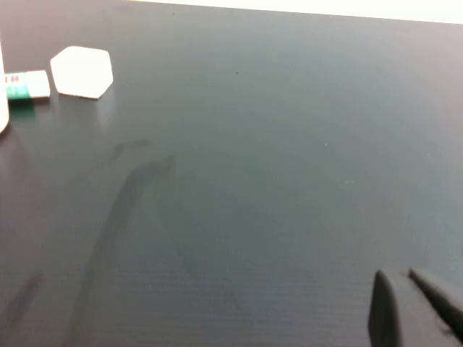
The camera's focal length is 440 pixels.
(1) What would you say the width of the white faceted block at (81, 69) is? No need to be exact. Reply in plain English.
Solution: From the image, the width of the white faceted block at (81, 69) is estimated at 5 centimetres.
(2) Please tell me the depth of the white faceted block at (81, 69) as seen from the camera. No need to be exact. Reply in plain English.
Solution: The depth of the white faceted block at (81, 69) is 37 centimetres.
